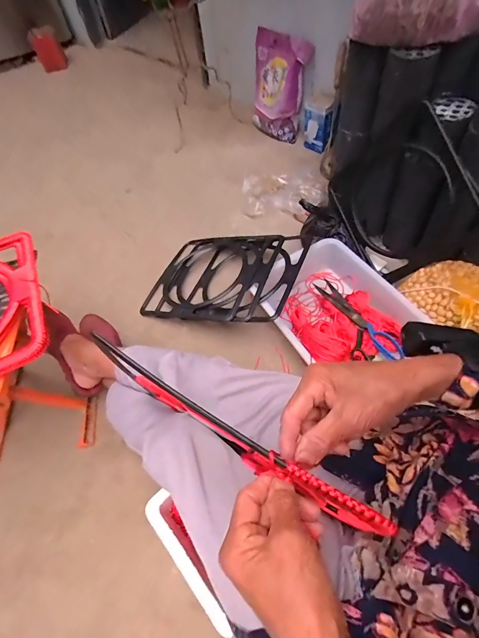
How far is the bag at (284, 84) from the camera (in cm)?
140.0
